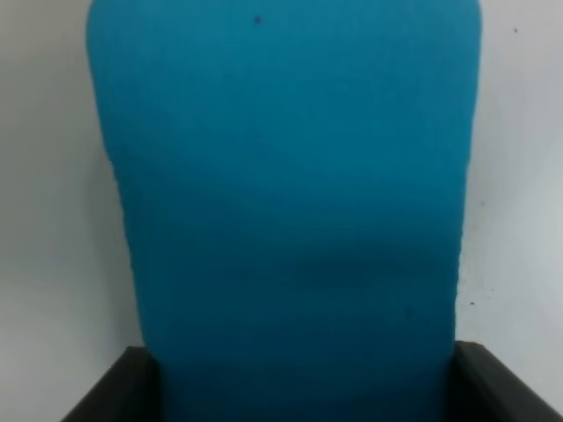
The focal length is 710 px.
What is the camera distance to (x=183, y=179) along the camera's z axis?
10.8 centimetres

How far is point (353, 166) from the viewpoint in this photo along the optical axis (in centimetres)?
10.6

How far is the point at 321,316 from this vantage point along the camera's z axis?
0.373 ft

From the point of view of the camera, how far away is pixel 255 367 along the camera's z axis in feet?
0.382

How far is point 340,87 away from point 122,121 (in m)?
0.032

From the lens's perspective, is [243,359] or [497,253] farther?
[497,253]

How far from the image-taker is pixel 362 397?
0.118 meters

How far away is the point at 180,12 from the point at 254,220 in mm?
32

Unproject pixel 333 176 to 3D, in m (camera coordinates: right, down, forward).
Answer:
(0.008, -0.005, 0.107)

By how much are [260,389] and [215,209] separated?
0.032m

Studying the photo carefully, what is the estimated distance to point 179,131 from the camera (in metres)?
0.106

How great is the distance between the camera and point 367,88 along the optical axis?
0.104m

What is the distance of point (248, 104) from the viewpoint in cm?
10.4

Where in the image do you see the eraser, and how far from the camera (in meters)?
[285,226], 0.109 meters

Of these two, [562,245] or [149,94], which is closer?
[149,94]

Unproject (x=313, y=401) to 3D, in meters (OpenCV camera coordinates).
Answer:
(0.005, 0.032, 0.119)

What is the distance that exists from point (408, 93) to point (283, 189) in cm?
2.3
